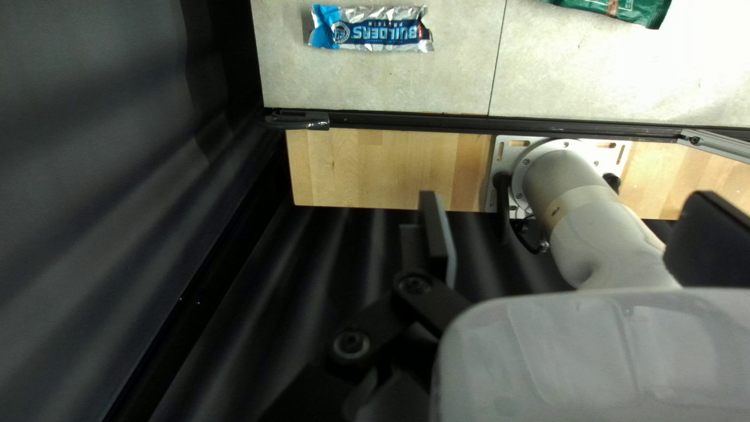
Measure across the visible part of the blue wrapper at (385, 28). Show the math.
Physical span: about 13.4 cm
Edge pixels: (314, 27), (427, 29)
Span in pixels = sqrt((427 - 314)^2 + (29 - 27)^2) = 113 px
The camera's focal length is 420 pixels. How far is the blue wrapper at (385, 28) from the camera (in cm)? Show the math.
Depth = focal length * physical span / span in pixels = 420 * 13.4 / 113 = 49.8 cm
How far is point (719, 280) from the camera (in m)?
0.13
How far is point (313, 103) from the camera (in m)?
0.57
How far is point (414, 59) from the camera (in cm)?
53.0
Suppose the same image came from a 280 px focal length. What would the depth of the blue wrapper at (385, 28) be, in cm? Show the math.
Depth = focal length * physical span / span in pixels = 280 * 13.4 / 113 = 33.2 cm
